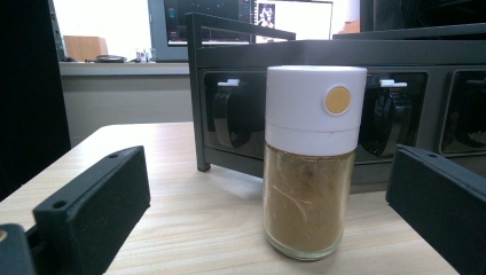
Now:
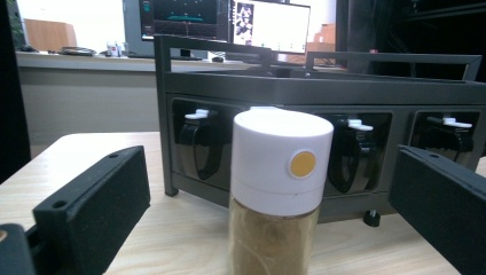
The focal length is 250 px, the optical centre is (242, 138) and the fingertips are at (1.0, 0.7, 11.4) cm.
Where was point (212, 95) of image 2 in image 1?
[243, 65]
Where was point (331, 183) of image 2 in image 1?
[362, 147]
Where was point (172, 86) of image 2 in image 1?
[203, 61]
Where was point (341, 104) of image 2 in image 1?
[371, 65]
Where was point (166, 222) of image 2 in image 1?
[200, 192]
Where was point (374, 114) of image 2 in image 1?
[407, 73]
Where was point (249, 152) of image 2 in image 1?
[283, 92]
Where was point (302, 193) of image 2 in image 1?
[337, 131]
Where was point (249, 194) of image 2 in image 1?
[284, 136]
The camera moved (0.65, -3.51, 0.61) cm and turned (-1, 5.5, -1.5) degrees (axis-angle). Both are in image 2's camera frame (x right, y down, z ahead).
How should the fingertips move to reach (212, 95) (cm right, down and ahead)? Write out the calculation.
In image 1: (243, 65)
Lens distortion: small
Without the rotation = (243, 65) rotated by (1, -5.5, 1.5) degrees = (221, 60)
Parallax in y = 60 - 95 = -35 px
Pixels from centre = 60 - 138 = -78 px
Depth = (focal length * move down - pixels from centre * move ahead) / parallax = (250 * (-3.51) - (-78) * 0.61) / (-35) = (-877.5 - (-47.58)) / (-35) = -829.92 / (-35) = 23.7 cm
Right of the camera = (x - centre x) * depth / focal length = (212 - 242) * 23.7 / 250 = -2.8 cm
Down from the camera = (y - centre y) * depth / focal length = (95 - 138) * 23.7 / 250 = -4.1 cm
From the fingertips = (right, down, depth) - fingertips = (-2.8, -4.1, 23.7) - (1.0, 0.7, 11.4) = (-3.8, -4.8, 12.3) cm
Between the fingers? no
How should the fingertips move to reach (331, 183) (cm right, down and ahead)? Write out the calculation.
In image 1: (362, 147)
Lens distortion: small
Without the rotation = (362, 147) rotated by (1, -5.5, 1.5) degrees = (333, 145)
Parallax in y = 145 - 183 = -38 px
Pixels from centre = 145 - 138 = 7 px
Depth = (focal length * move down - pixels from centre * move ahead) / parallax = (250 * (-3.51) - 7 * 0.61) / (-38) = (-877.5 - 4.27) / (-38) = -881.77 / (-38) = 23.2 cm
Right of the camera = (x - centre x) * depth / focal length = (331 - 242) * 23.2 / 250 = 8.3 cm
Down from the camera = (y - centre y) * depth / focal length = (183 - 138) * 23.2 / 250 = 4.2 cm
From the fingertips = (right, down, depth) - fingertips = (8.3, 4.2, 23.2) - (1.0, 0.7, 11.4) = (7.3, 3.5, 11.8) cm
Between the fingers? no
